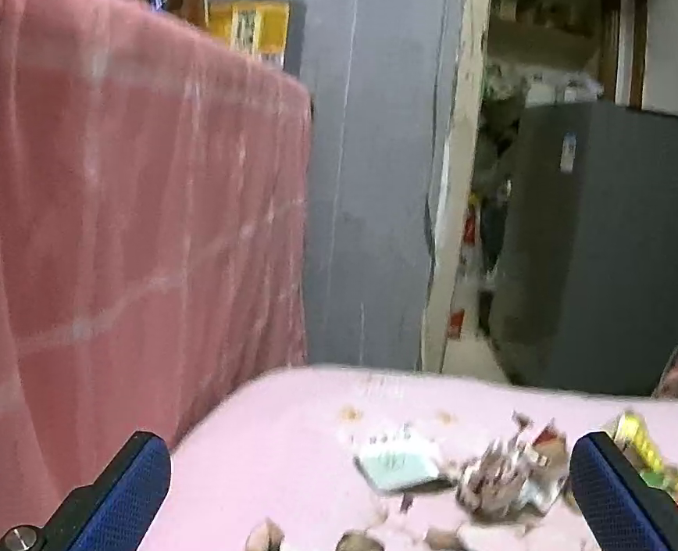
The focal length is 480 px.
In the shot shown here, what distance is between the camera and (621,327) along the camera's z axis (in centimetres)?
109.9

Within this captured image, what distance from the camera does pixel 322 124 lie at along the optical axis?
68.7 cm

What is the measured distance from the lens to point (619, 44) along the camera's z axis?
1588mm

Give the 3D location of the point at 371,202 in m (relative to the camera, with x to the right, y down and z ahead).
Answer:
(0.048, -0.111, 0.715)

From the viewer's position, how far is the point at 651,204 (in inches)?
39.61

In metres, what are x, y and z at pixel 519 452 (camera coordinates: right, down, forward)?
(0.087, 0.085, 0.209)

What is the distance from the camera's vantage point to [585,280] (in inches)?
42.13

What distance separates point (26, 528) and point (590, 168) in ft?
3.83

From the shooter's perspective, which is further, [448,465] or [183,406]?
[183,406]

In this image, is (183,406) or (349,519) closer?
(349,519)

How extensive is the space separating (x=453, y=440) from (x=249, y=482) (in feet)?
0.44

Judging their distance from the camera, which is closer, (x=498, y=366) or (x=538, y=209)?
(x=538, y=209)

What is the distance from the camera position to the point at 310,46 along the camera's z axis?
656 millimetres

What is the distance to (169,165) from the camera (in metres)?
0.24

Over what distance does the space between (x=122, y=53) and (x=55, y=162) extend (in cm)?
5.7

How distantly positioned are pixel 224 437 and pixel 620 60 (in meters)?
2.07

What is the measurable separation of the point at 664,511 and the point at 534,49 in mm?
2106

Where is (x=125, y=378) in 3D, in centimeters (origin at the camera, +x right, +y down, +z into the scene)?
(-10.8, 5.0, 22.1)

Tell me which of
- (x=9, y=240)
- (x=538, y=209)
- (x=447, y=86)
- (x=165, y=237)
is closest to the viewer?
(x=9, y=240)

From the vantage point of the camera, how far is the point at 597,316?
1096 millimetres

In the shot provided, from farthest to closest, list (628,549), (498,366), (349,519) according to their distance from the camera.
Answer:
1. (498,366)
2. (349,519)
3. (628,549)

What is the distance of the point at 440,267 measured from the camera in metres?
0.74

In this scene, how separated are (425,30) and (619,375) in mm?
1037
